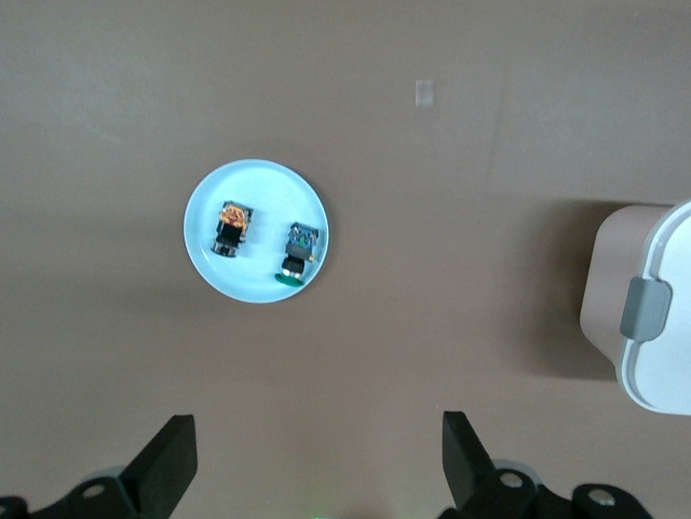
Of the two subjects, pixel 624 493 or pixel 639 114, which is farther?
pixel 639 114

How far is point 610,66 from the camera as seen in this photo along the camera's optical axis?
0.510m

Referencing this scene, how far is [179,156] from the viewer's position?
0.531m

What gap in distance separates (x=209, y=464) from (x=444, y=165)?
556 mm

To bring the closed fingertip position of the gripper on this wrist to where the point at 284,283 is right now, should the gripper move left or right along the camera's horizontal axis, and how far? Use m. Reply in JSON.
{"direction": "left", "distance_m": 0.072}

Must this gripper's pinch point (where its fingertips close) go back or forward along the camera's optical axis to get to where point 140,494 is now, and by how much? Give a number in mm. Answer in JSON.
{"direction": "back", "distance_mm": 52}

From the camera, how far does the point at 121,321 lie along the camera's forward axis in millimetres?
581

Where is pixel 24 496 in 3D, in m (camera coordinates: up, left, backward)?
(-0.360, 0.503, -0.646)

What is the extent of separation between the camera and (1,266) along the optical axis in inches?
22.10

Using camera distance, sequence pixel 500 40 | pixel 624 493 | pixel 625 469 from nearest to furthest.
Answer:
pixel 624 493
pixel 500 40
pixel 625 469

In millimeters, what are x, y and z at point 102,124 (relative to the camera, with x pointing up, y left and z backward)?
(175, 310, -521)

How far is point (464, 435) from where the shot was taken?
0.427ft

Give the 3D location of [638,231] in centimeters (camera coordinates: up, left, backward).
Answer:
(3.5, -31.0, -44.4)

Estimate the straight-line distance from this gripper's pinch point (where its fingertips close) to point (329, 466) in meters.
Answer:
0.536

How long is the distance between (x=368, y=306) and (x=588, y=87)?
1.292 feet

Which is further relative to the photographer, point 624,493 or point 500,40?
point 500,40

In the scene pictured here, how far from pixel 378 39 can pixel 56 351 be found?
607mm

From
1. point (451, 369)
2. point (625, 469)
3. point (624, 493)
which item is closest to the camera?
point (624, 493)

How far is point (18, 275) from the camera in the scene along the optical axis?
0.565m

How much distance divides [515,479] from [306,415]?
1.809 ft

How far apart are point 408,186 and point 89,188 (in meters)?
0.415

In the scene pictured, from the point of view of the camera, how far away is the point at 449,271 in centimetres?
56.9

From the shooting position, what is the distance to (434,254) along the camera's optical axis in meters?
0.563

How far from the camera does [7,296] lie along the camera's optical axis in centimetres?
57.2

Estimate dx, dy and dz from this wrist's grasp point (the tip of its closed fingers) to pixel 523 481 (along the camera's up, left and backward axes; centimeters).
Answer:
(0.8, -5.4, 6.1)

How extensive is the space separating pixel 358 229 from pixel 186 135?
24.9 centimetres

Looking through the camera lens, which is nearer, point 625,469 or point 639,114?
point 639,114
